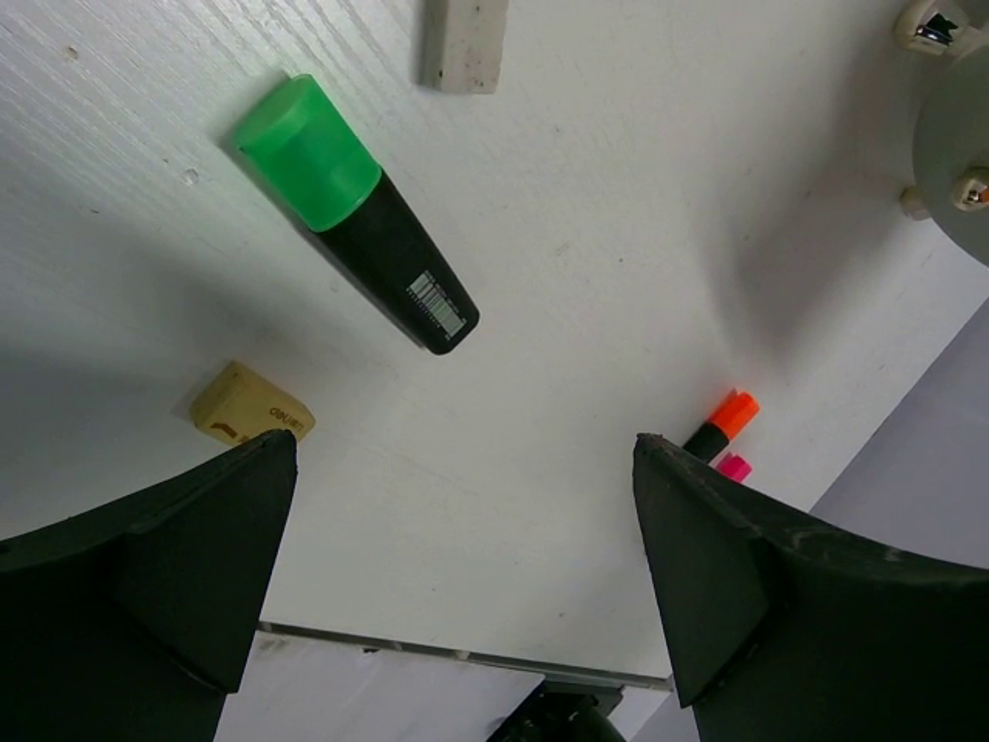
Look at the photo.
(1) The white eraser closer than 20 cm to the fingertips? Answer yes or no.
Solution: yes
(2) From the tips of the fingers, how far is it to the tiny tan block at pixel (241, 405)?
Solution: ~7.8 cm
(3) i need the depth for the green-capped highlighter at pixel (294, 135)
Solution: ~15.1 cm
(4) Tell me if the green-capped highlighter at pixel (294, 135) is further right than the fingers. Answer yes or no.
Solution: no
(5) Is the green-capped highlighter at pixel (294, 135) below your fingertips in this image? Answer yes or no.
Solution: no
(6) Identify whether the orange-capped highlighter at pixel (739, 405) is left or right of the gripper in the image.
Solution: right
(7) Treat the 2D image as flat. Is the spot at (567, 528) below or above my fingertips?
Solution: below
